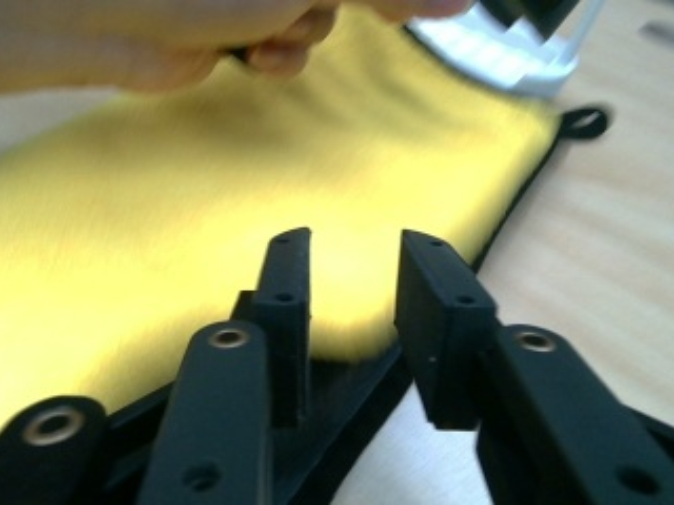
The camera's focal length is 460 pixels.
measured depth of the point at (146,428) (millimetres) ... 67
the point at (426,51) vs the point at (544,203) farther ... point at (426,51)
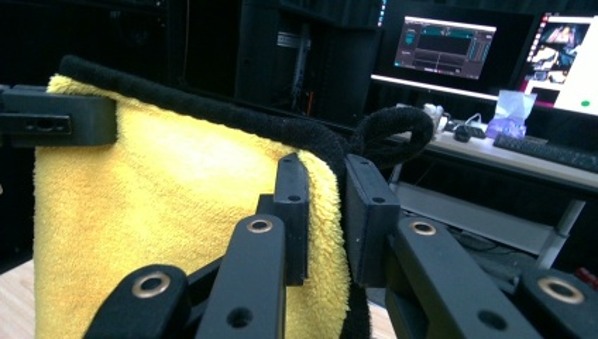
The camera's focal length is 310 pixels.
measured depth of the point at (536,243) (millimetres) ... 1409
the point at (106,157) vs the point at (329,184) farther ... point at (106,157)
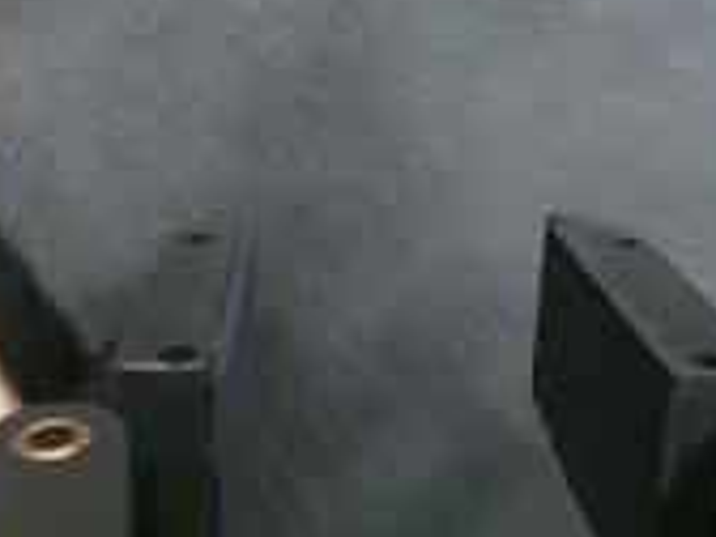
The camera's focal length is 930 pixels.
measured depth of the point at (470,245) (millimetres) ... 129
the point at (240,287) vs the point at (172,185) farther ... point at (172,185)
